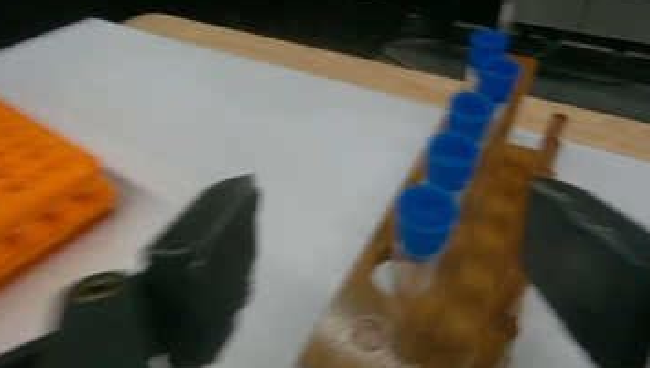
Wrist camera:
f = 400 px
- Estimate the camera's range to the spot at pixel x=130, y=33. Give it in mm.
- approx. 558 millimetres
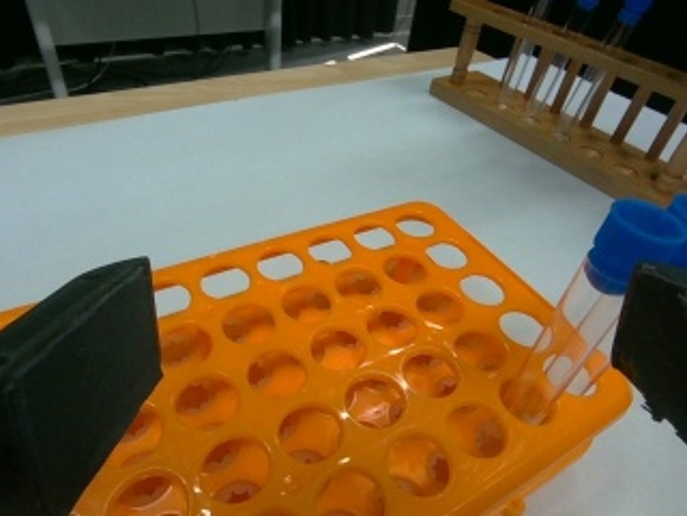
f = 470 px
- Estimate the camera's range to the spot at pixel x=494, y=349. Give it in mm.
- approx. 167 millimetres
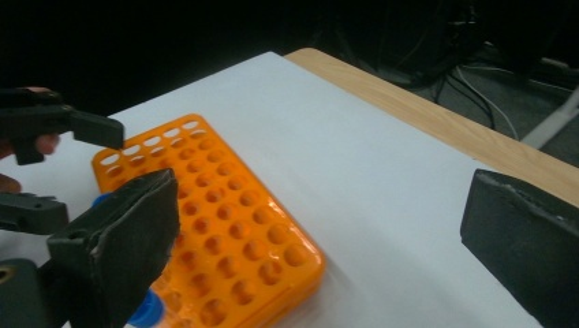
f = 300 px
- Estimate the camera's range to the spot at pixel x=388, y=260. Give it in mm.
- approx. 263 millimetres
